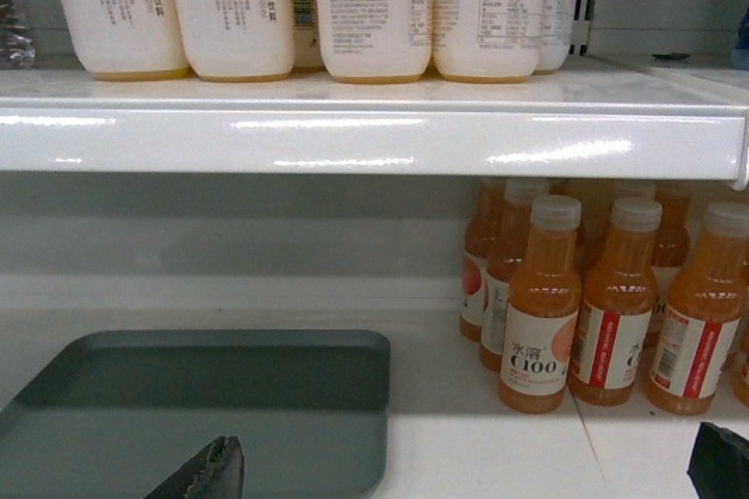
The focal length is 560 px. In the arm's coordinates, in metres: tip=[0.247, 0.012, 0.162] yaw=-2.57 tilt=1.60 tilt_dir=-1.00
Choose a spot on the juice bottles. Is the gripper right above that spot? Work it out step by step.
Juice bottles: at (629, 306)
Spot straight below the gripper: below the picture
Gap right in the picture ≈ 0.175 m
Gap up in the picture ≈ 0.358 m
Picture right, in the arm's axes = (cos(yaw), sin(yaw)) = (cos(-2.57), sin(-2.57)) = (-0.841, -0.541)
Picture up, in the arm's axes = (-sin(yaw), cos(yaw)) = (0.541, -0.841)
Move = gap right × picture right + gap up × picture up = 0.175 × (-0.841, -0.541) + 0.358 × (0.541, -0.841) = (0.047, -0.396) m
Goal = tip + move = (0.247, 0.012) + (0.047, -0.396) = (0.294, -0.384) m
Length of the move = √(0.047² + (-0.396)²) = 0.399 m
Lined up (within 0.02 m)? 0.399 ≥ 0.02, so no
